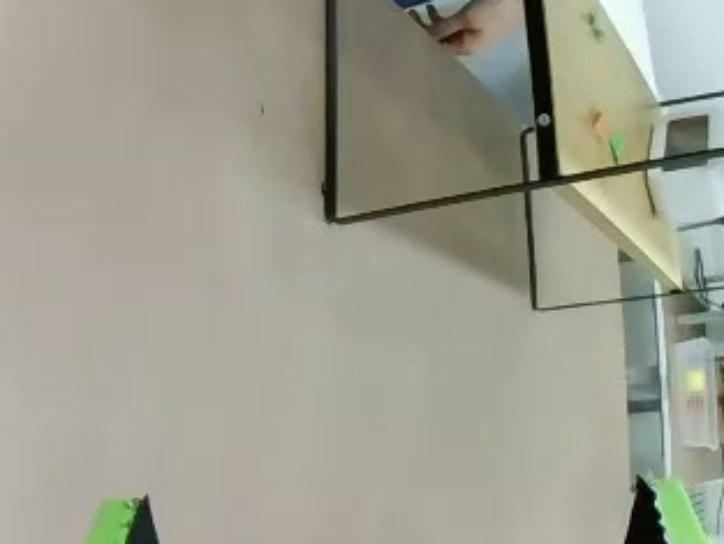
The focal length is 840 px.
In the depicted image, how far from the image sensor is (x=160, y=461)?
0.39 metres

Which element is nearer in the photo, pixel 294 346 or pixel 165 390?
pixel 165 390

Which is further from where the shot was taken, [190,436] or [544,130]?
[544,130]

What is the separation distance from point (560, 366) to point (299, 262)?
1.697 feet

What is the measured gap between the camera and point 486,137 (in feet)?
2.72

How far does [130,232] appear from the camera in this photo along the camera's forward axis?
0.39 meters

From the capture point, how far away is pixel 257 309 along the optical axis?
47.3 centimetres

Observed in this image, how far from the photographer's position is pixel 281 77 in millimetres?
522

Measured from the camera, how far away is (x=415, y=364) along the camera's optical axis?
2.081 feet

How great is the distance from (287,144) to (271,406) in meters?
0.17

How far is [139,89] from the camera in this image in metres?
0.41

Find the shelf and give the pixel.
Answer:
(600, 63)

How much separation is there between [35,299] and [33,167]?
5.8 centimetres

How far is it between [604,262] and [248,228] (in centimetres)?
81.7

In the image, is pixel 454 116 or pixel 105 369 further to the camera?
pixel 454 116

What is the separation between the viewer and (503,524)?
0.75 m

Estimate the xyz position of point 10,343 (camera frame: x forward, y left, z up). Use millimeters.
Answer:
(325, 145, -29)

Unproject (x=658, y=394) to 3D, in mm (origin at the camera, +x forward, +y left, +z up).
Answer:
(2003, -745, -305)
